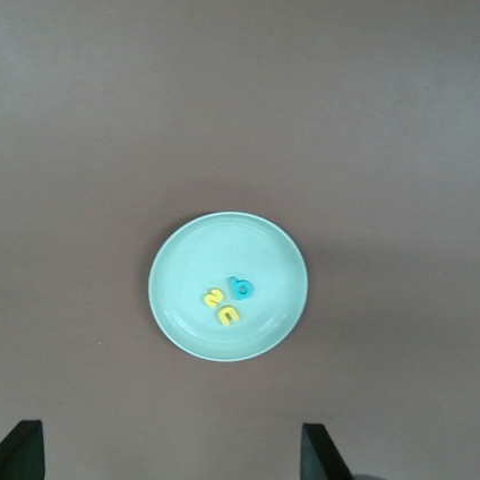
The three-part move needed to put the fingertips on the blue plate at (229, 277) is 2in right, 0in up and 16in forward.
